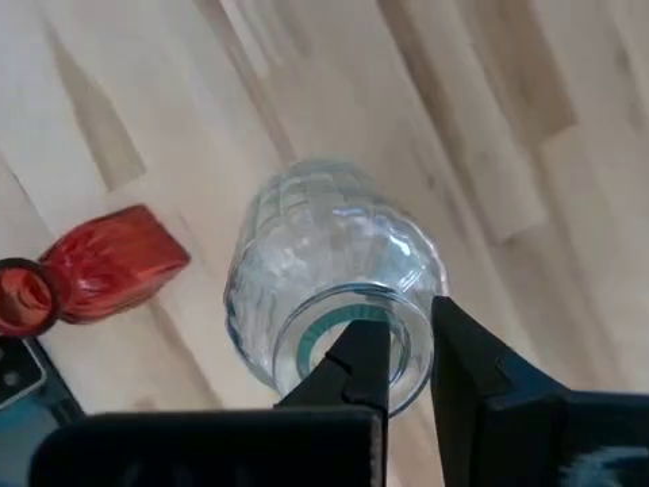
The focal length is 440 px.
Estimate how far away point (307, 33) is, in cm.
27.7
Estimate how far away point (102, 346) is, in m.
0.312
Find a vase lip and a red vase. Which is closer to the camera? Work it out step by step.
Vase lip: at (16, 263), depth ≈ 19.7 cm
Red vase: at (112, 261), depth ≈ 24.2 cm
Compare the depths: 19.7 < 24.2
Closer: vase lip
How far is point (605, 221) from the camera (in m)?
0.296
